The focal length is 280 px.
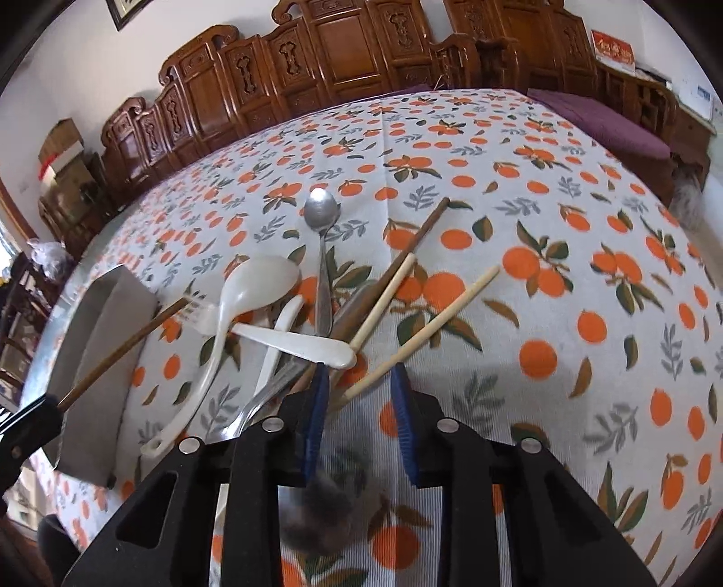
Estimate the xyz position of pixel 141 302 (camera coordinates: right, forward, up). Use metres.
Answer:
(-0.205, 0.202, 0.002)

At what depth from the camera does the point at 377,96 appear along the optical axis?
35.05 inches

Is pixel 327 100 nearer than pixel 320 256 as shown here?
No

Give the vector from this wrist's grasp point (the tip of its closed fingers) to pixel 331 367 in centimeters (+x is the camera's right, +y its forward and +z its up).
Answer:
(-1.5, 0.4, 0.6)

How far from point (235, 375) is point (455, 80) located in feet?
2.907

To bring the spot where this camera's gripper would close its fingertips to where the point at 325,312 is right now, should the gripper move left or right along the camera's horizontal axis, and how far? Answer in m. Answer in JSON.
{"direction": "left", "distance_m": 0.022}

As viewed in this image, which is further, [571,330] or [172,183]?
[172,183]

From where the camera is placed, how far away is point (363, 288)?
16.8cm

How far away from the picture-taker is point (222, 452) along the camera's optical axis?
7.0cm

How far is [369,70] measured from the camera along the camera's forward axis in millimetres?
839

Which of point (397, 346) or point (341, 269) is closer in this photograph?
point (397, 346)

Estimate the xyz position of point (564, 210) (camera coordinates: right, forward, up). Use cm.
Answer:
(16.0, 16.5, 7.4)

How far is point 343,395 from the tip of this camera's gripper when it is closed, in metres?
0.013

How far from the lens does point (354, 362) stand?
132 millimetres

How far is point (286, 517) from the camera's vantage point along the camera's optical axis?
9.9 centimetres

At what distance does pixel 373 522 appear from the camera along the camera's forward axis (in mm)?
92

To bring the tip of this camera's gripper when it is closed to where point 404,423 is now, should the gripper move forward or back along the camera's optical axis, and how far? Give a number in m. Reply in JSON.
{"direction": "back", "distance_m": 0.043}

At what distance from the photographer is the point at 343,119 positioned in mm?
410

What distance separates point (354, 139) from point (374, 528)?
0.396 m

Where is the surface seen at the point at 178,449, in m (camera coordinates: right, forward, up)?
(-0.054, 0.061, -0.043)

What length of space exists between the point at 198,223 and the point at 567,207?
402 mm

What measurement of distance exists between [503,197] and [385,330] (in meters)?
0.146

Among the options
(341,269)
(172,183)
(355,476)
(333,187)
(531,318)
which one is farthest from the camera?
(172,183)

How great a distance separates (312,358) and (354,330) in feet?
0.094

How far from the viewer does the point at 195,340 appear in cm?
18.2

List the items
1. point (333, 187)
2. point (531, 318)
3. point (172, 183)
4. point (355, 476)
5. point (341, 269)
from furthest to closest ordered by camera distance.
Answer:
1. point (172, 183)
2. point (333, 187)
3. point (341, 269)
4. point (531, 318)
5. point (355, 476)

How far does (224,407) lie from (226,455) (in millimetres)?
86
